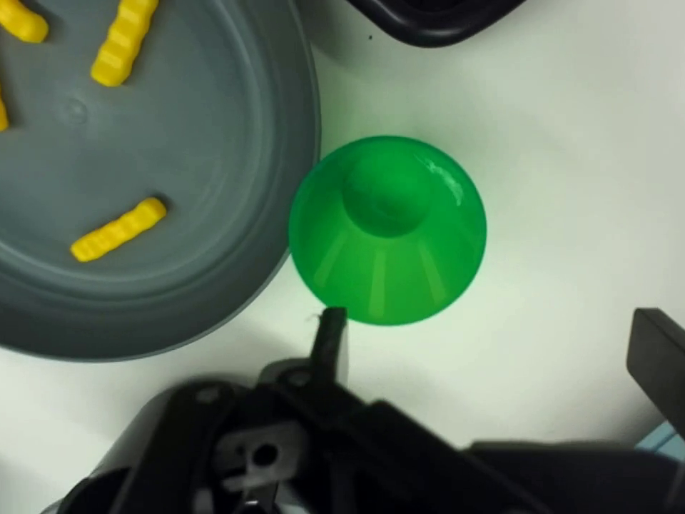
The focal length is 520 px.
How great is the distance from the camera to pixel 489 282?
28.8 centimetres

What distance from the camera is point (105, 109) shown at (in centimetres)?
27.3

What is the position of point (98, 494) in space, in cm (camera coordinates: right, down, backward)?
(-12.0, 11.8, -27.0)

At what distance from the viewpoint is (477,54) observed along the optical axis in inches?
9.75

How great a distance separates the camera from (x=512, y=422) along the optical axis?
0.319 meters

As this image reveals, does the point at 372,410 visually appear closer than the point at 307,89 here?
Yes

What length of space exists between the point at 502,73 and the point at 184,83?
156mm

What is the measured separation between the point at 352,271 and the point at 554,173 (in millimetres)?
120

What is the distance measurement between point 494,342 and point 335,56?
0.590ft

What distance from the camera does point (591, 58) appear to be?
243 millimetres

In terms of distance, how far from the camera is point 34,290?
0.983ft

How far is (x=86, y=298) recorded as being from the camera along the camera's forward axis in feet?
0.982

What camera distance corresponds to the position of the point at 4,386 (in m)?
0.341

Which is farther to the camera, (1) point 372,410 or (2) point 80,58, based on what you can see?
(2) point 80,58

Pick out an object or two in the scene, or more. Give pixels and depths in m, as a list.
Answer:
- green cup (388, 286): 0.230 m
- grey plate (212, 163): 0.276 m

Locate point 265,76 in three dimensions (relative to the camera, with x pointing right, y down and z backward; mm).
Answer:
(-37, -87, -256)

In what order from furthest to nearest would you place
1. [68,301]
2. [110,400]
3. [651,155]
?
1. [110,400]
2. [68,301]
3. [651,155]
